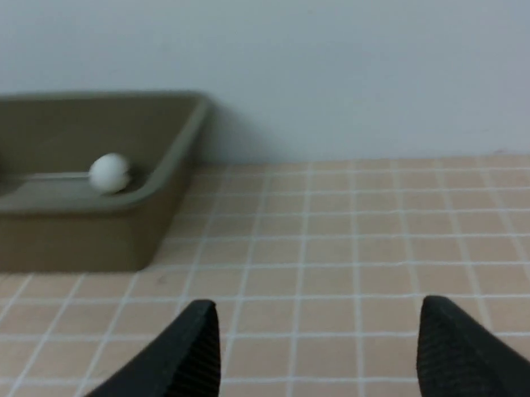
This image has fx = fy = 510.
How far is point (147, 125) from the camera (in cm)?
57.4
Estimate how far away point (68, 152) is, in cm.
59.2
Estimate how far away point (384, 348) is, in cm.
37.2
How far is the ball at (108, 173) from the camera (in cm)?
52.3
